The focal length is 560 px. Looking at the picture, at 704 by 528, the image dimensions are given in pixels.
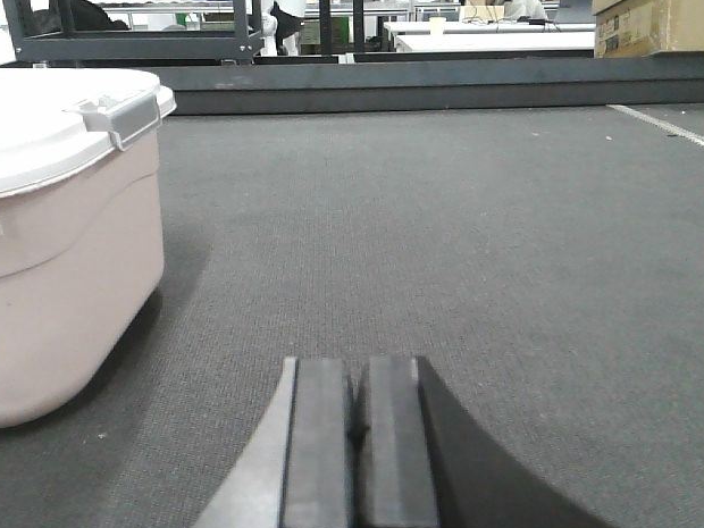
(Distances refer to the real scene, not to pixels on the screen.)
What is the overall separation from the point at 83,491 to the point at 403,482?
0.784 ft

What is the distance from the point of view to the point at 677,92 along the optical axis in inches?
39.26

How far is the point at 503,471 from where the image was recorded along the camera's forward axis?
0.078 metres

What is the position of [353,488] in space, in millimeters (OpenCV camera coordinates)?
(0, 33, 82)

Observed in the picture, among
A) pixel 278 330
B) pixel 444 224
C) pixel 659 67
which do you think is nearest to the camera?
pixel 278 330

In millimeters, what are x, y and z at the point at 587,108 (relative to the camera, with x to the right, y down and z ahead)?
(410, -272, 973)

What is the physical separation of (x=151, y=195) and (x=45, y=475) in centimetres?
19.0

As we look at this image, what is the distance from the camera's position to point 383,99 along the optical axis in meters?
0.974

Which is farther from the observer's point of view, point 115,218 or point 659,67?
point 659,67

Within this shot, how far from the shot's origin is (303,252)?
0.488 meters

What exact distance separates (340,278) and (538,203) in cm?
25.3

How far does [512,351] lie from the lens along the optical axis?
0.356 m

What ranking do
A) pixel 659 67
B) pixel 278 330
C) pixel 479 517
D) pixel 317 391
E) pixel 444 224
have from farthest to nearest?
pixel 659 67 > pixel 444 224 > pixel 278 330 > pixel 317 391 > pixel 479 517

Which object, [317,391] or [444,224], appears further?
[444,224]

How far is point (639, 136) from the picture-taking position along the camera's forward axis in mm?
791

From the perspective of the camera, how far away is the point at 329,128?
88.7 cm

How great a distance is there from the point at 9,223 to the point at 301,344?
0.614 ft

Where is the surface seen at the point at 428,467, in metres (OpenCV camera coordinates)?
(0.011, 0.030, 0.084)

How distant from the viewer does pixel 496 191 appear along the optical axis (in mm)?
609

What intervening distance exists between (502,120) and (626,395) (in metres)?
0.670

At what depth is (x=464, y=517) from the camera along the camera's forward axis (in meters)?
0.067

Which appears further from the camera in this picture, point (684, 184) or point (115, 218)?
point (684, 184)

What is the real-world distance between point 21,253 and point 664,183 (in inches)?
24.35
